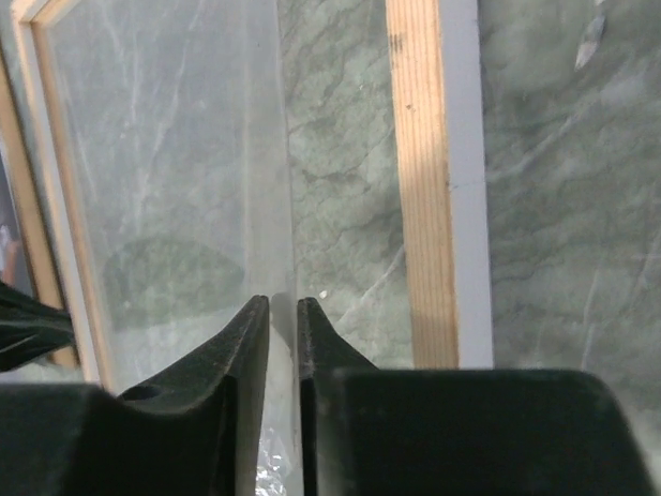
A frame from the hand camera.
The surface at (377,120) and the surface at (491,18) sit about 4.4 cm from each other.
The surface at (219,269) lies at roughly 23.6 cm from the camera.
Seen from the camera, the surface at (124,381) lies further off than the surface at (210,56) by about 15.5 cm.
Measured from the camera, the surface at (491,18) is 12.5 cm away.
